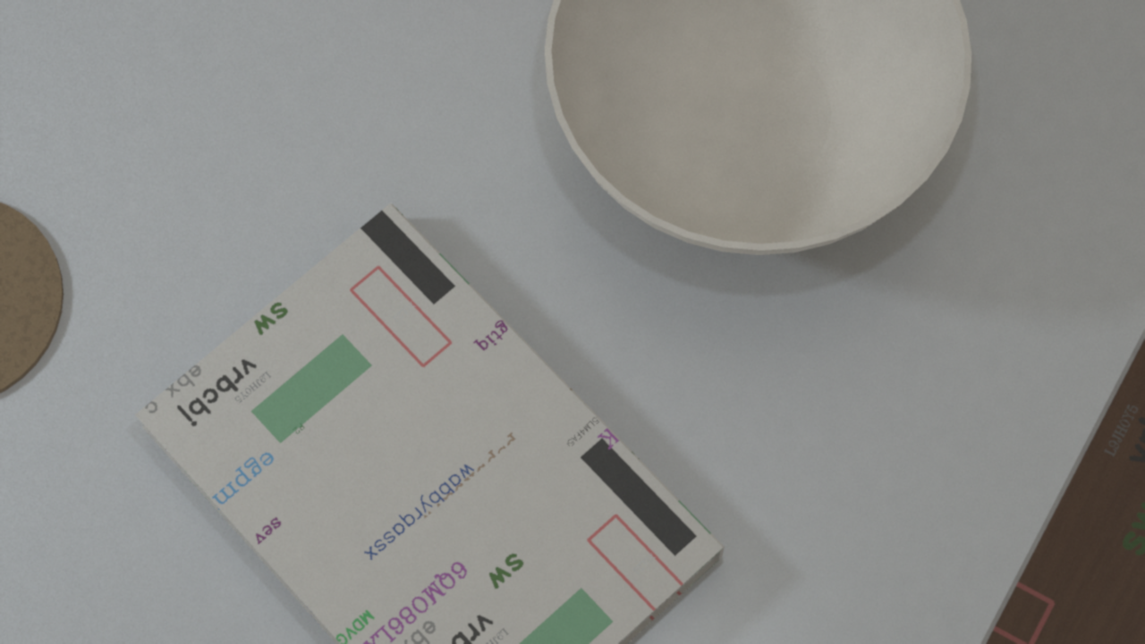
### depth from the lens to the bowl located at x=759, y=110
Around 1096 mm.

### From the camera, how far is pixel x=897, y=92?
Around 1081 mm.

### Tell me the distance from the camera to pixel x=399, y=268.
Around 1054 mm.

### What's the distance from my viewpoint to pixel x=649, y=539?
Around 1012 mm.

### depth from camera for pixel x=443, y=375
Around 1037 mm.

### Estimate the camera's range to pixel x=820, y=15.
Around 1104 mm.

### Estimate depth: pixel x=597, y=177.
Around 1019 mm.

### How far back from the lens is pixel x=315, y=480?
Around 1021 mm.

